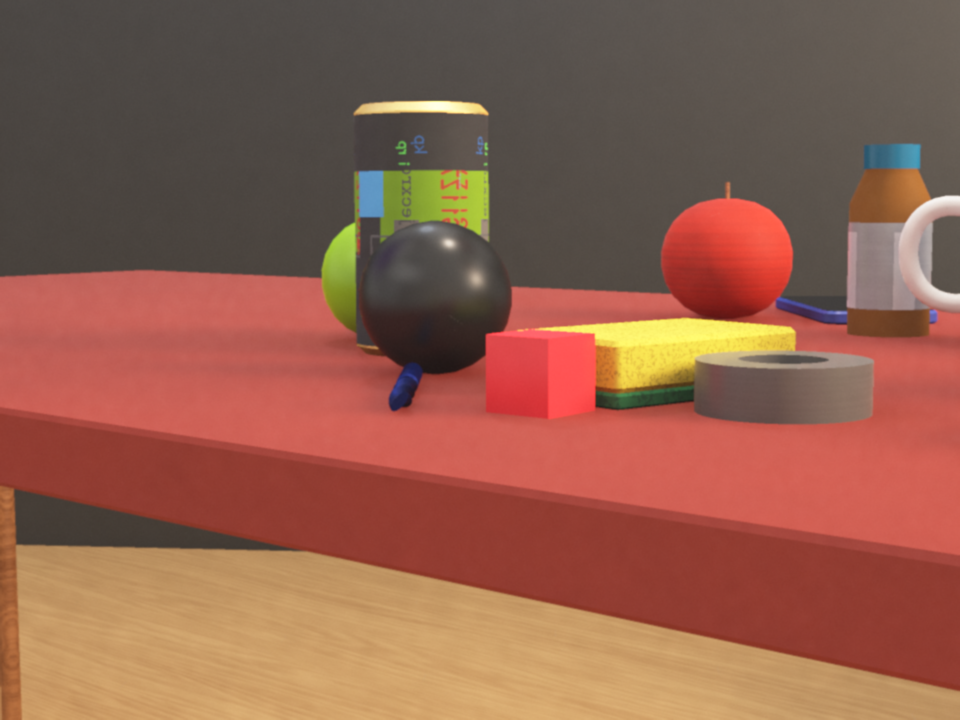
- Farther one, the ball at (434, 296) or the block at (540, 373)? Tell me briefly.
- The ball.
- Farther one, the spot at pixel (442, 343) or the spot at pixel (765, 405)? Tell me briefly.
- The spot at pixel (442, 343).
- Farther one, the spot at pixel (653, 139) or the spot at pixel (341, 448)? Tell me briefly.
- The spot at pixel (653, 139).
